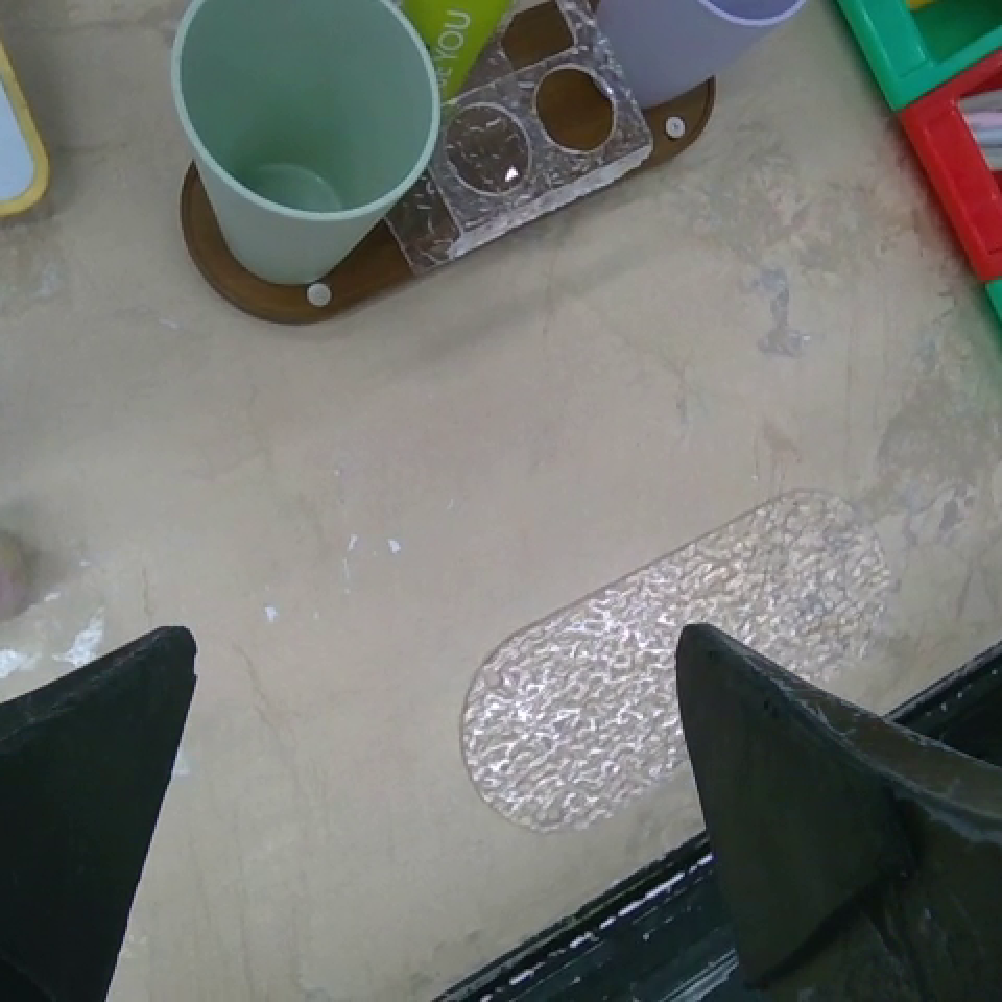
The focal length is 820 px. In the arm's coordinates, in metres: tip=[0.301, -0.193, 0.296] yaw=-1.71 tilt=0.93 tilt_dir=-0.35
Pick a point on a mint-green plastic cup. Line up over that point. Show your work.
Mint-green plastic cup: at (307, 99)
Where the gripper would land: (308, 591)
Error right in the picture ≈ -0.012 m
Error up in the picture ≈ 0.205 m
Picture right, in the arm's axes = (cos(yaw), sin(yaw)) = (cos(-1.71), sin(-1.71)) = (-0.139, -0.990)
Picture up, in the arm's axes = (-sin(yaw), cos(yaw)) = (0.990, -0.139)
Move = error right × picture right + error up × picture up = -0.012 × (-0.139, -0.990) + 0.205 × (0.990, -0.139) = (0.205, -0.017) m
Goal = tip + move = (0.301, -0.193) + (0.205, -0.017) = (0.506, -0.210) m
Length of the move = √(0.205² + (-0.017)²) = 0.206 m
Lined up before moving (within 0.02 m)? 0.206 ≥ 0.02, so no
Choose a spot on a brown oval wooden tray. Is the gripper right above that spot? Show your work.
Brown oval wooden tray: at (376, 266)
Where the gripper would land: (308, 591)
Error right in the picture ≈ 0.028 m
Error up in the picture ≈ 0.160 m
Picture right, in the arm's axes = (cos(yaw), sin(yaw)) = (cos(-1.71), sin(-1.71)) = (-0.139, -0.990)
Picture up, in the arm's axes = (-sin(yaw), cos(yaw)) = (0.990, -0.139)
Move = error right × picture right + error up × picture up = 0.028 × (-0.139, -0.990) + 0.160 × (0.990, -0.139) = (0.155, -0.050) m
Goal = tip + move = (0.301, -0.193) + (0.155, -0.050) = (0.456, -0.243) m
Length of the move = √(0.155² + (-0.050)²) = 0.163 m
Lined up (within 0.02 m)? 0.163 ≥ 0.02, so no
